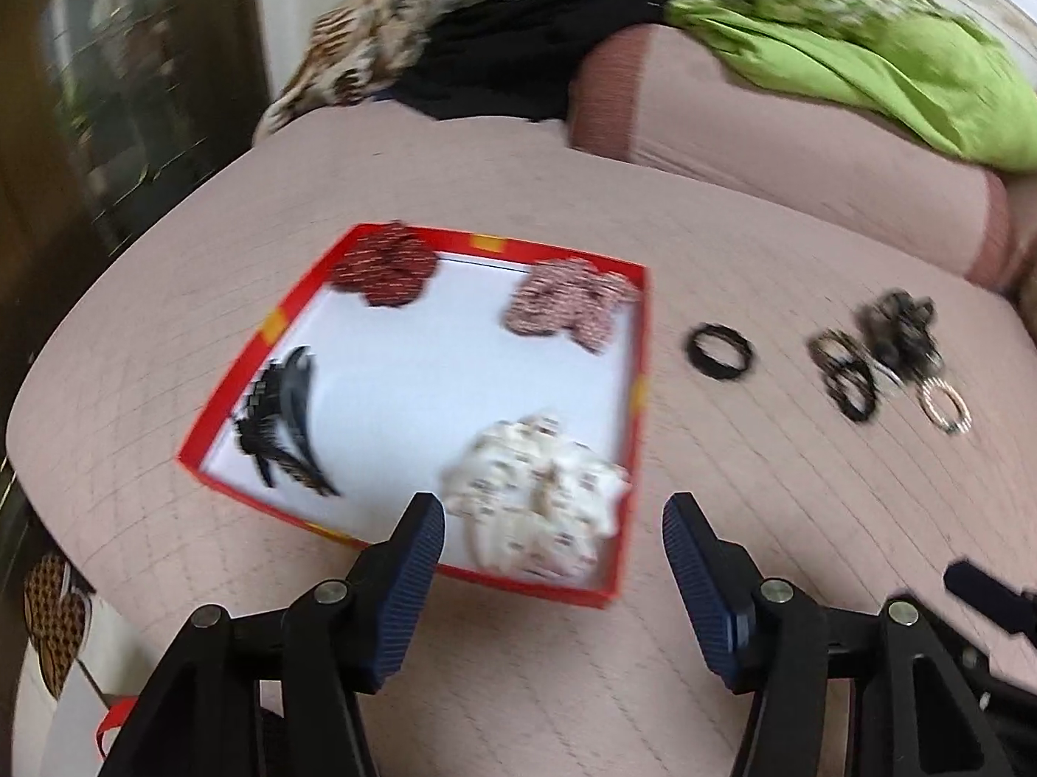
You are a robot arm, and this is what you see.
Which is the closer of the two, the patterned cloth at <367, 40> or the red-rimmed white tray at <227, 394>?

red-rimmed white tray

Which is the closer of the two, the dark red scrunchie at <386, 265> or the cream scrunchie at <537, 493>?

cream scrunchie

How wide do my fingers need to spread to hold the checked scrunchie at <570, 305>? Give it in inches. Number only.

2.8

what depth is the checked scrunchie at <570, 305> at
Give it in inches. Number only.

12.4

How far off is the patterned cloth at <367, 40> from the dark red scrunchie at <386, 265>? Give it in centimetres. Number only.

61.1

